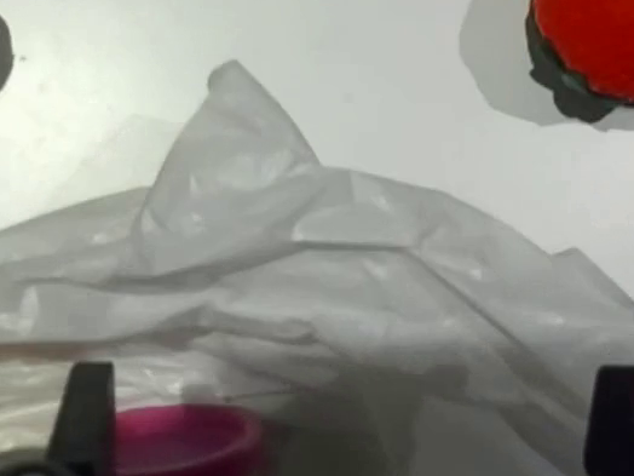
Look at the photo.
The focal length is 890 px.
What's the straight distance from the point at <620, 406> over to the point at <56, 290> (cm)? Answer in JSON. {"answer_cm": 10.8}
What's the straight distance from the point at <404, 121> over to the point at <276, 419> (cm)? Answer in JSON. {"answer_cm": 8.8}
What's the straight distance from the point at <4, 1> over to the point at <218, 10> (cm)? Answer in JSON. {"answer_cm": 5.9}
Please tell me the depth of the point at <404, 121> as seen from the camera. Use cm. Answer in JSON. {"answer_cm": 24.8}
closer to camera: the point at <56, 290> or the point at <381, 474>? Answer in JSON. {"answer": "point at <56, 290>"}
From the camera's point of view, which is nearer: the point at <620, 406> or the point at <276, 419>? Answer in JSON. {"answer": "point at <620, 406>"}
